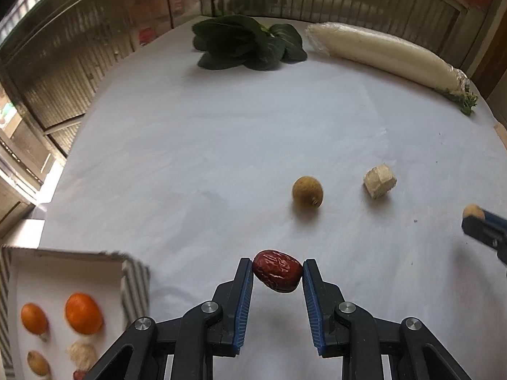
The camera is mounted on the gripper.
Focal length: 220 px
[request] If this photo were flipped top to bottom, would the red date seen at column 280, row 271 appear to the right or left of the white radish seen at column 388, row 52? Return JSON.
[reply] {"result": "left"}
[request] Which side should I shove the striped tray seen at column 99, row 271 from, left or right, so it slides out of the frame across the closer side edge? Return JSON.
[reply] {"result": "right"}
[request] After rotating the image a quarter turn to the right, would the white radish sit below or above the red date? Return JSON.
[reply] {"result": "below"}
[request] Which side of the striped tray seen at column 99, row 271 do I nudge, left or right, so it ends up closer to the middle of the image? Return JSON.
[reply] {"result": "left"}
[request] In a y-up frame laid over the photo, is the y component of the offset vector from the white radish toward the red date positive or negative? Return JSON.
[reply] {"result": "negative"}
